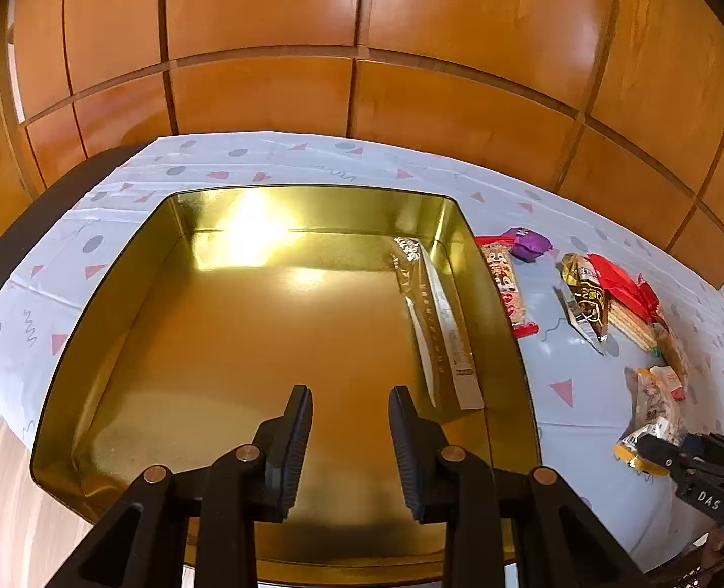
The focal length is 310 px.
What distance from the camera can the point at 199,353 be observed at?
19.6cm

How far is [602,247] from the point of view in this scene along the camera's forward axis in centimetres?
36.9

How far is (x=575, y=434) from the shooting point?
6.93 inches

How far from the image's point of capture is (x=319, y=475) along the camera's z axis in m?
0.15

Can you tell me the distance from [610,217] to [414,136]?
430mm

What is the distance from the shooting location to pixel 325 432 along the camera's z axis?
17.1 cm

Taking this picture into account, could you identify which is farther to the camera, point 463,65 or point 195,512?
point 463,65

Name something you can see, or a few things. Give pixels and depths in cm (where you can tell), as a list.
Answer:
- held bag [653,408]
- gold tin box [235,322]: 21.7 cm

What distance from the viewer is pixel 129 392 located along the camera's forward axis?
16.5cm

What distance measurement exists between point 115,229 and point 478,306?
1.290ft

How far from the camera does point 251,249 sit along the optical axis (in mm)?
272

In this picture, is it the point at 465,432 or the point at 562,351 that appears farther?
the point at 562,351

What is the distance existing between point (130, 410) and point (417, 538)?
19.8 cm

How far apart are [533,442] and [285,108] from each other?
572 millimetres

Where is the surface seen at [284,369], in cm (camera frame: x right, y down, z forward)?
(-5.0, 4.9, 19.6)

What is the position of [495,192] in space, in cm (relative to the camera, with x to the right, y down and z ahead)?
(19.0, -14.7, 40.0)

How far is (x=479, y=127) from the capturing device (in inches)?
17.28

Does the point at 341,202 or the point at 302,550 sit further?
the point at 341,202
